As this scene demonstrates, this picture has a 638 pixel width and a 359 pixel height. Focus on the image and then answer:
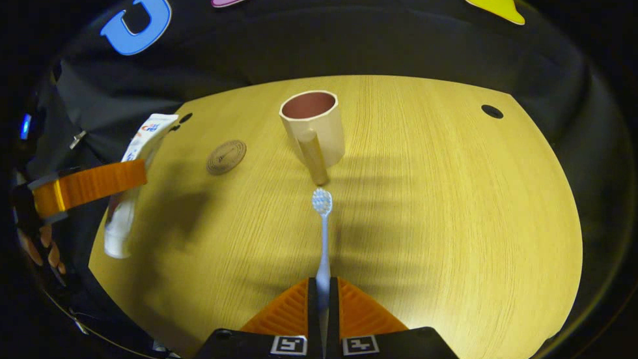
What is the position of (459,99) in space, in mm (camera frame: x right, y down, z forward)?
(312, -209, 360)

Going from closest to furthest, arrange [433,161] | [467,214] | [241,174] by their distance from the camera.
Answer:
[467,214], [433,161], [241,174]

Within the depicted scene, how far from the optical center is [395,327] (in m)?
0.067

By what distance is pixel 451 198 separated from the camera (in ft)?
0.762

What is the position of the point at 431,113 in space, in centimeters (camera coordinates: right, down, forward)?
(21.5, -14.7, 34.1)

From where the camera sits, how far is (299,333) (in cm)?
6.6

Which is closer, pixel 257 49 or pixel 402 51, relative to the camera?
pixel 402 51

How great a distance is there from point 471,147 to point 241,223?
1.255ft

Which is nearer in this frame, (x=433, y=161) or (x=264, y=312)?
(x=264, y=312)

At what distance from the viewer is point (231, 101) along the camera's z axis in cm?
53.0

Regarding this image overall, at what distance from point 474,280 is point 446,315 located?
55 mm

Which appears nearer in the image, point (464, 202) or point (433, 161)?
point (464, 202)

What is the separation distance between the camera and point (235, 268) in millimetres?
231

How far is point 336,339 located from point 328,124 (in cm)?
23.6

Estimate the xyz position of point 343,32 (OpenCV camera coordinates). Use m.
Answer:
(0.050, -0.359, 0.340)

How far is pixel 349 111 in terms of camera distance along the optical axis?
1.248 ft

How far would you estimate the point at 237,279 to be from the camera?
0.221 metres

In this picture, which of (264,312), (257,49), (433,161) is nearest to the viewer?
(264,312)

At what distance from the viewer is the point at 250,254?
240 millimetres

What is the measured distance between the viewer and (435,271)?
183 millimetres

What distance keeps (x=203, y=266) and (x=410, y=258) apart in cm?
27.1

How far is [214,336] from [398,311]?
0.617 feet

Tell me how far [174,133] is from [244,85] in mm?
273
